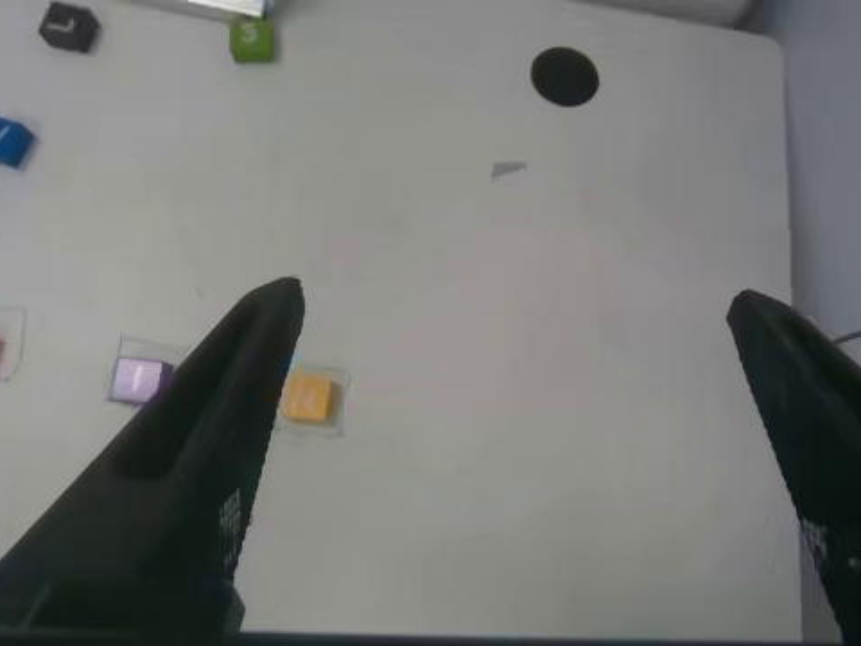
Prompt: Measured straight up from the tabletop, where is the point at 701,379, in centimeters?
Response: Its height is 0.0 centimetres.

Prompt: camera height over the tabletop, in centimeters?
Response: It's 41.5 centimetres up.

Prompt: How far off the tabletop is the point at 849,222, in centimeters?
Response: It's 4.8 centimetres up.

